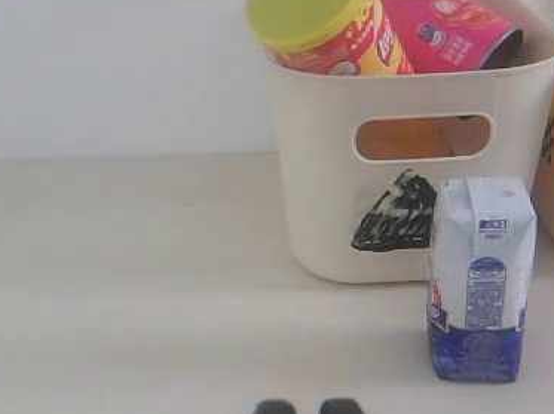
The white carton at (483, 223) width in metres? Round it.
0.05 metres
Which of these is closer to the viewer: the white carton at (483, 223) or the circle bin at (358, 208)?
the white carton
